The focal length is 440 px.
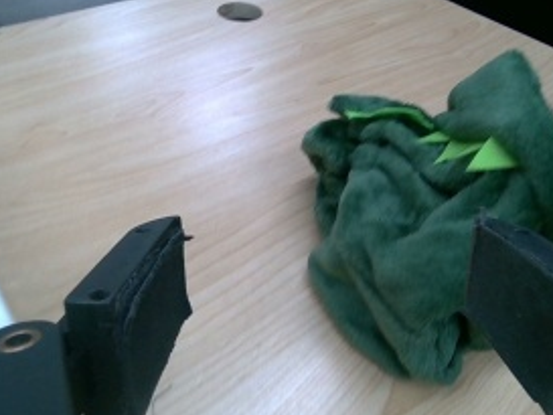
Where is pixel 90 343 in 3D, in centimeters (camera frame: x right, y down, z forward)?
(-2.9, 2.1, 6.9)

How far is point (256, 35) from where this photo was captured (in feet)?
1.46

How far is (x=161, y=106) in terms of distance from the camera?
352 millimetres

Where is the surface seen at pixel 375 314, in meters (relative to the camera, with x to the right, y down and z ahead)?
(0.048, 0.052, 0.210)

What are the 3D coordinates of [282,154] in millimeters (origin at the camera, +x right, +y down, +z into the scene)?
(5, -38, 321)

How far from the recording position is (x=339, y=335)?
0.23m

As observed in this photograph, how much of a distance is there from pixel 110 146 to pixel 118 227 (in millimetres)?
78

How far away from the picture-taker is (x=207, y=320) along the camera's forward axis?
22.7cm

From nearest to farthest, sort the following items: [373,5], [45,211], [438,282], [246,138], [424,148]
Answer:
[438,282], [424,148], [45,211], [246,138], [373,5]

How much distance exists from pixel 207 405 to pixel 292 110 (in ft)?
0.79

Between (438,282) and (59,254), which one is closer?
(438,282)

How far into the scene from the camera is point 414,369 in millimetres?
203

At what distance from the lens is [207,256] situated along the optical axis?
10.04 inches

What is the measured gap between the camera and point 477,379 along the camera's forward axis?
0.21 meters

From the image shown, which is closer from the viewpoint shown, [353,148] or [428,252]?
[428,252]

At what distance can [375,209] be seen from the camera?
0.21 m

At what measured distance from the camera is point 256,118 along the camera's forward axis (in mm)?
350

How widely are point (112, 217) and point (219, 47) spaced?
225 mm

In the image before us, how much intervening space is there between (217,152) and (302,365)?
166 millimetres

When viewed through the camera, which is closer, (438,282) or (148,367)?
(148,367)

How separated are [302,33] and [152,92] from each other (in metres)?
0.18

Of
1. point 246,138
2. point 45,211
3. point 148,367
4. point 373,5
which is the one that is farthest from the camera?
point 373,5

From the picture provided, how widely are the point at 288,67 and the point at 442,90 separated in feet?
0.47
